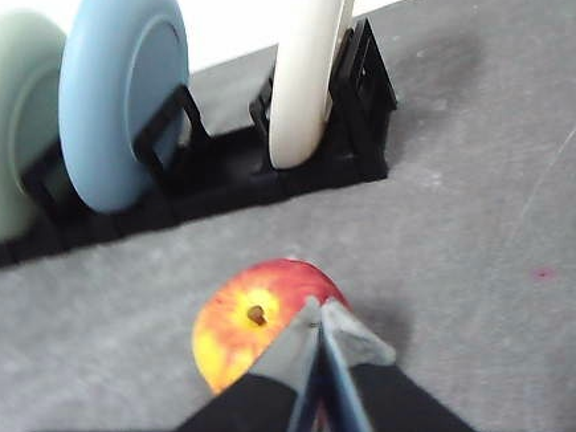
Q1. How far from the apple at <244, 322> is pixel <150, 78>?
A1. 10.6 inches

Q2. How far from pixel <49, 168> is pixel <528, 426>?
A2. 16.8 inches

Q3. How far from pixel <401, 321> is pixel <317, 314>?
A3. 7.5 inches

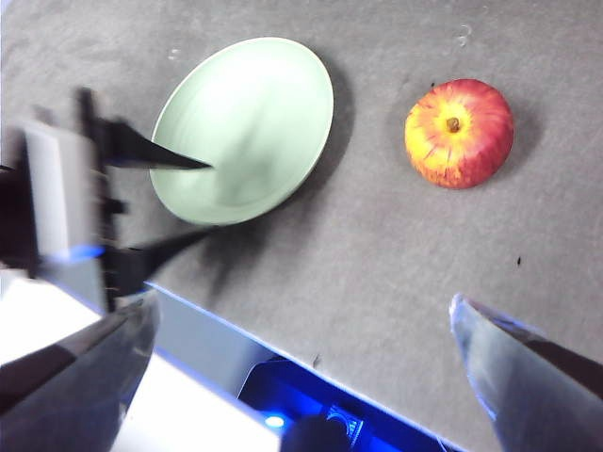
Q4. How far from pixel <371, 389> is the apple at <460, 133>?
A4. 7.4 inches

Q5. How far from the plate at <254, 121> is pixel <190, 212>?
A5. 4.4 inches

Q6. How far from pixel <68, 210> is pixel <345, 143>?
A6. 9.0 inches

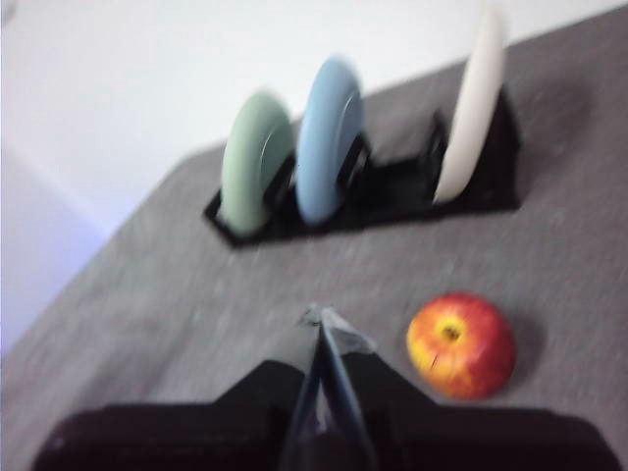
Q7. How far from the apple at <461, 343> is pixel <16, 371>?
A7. 29.4 inches

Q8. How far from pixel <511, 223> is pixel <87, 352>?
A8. 23.7 inches

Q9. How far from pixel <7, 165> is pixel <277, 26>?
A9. 33.0 inches

